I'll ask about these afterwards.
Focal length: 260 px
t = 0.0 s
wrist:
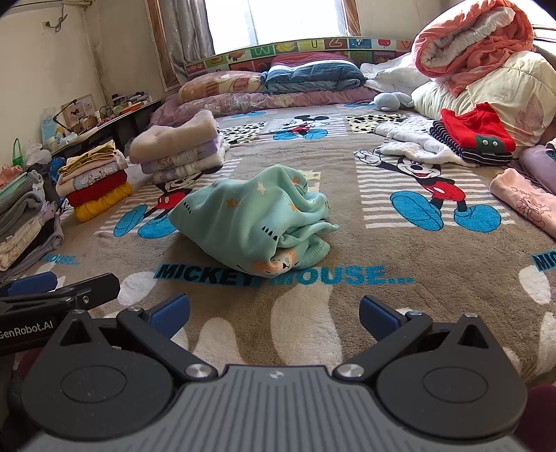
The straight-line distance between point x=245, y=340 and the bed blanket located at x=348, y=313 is 12 cm.
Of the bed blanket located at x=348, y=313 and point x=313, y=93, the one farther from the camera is point x=313, y=93.
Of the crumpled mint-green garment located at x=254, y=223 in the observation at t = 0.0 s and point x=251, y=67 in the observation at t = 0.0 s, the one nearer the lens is the crumpled mint-green garment located at x=254, y=223 in the observation at t = 0.0 s.
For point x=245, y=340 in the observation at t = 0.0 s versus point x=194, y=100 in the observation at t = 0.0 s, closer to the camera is point x=245, y=340 in the observation at t = 0.0 s.
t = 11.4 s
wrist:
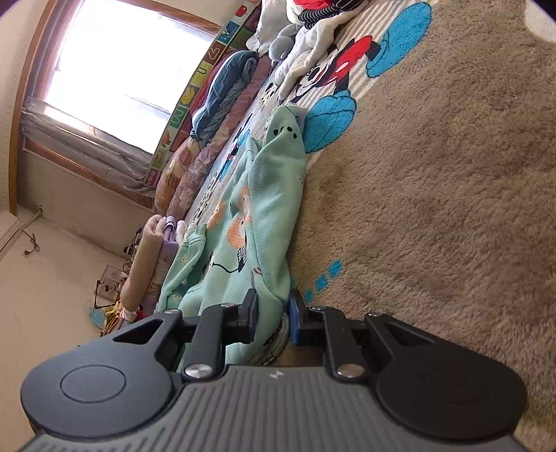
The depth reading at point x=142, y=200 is 196 cm.
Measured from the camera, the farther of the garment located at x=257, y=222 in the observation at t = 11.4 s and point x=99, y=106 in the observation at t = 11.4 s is point x=99, y=106 in the observation at t = 11.4 s.
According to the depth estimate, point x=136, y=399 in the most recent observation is 4 cm from the camera.
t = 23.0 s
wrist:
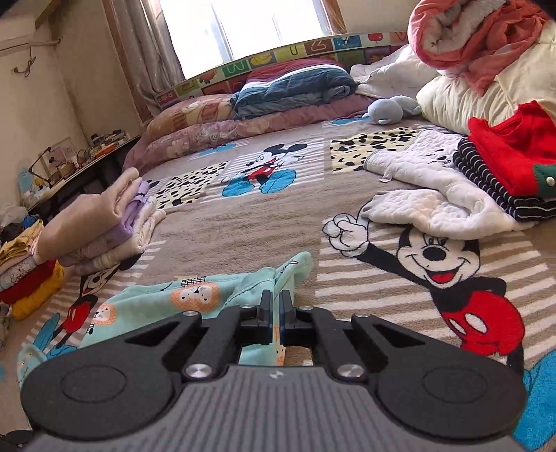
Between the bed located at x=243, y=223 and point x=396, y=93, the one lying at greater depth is point x=396, y=93.
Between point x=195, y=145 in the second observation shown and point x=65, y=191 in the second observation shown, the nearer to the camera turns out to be point x=195, y=145 in the second observation shown.
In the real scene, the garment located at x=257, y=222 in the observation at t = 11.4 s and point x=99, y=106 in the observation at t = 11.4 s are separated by 210 cm, point to point.
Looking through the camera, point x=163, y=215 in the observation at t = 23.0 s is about 58 cm away.
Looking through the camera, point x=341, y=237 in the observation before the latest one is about 14 cm away.
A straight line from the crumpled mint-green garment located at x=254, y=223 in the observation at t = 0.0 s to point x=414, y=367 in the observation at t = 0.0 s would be 24 cm long.
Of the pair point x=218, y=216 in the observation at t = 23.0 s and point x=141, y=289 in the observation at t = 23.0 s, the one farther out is point x=218, y=216 in the observation at t = 23.0 s.
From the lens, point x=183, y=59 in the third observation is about 135 cm away.
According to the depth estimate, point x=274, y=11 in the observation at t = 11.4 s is 82 cm from the camera.
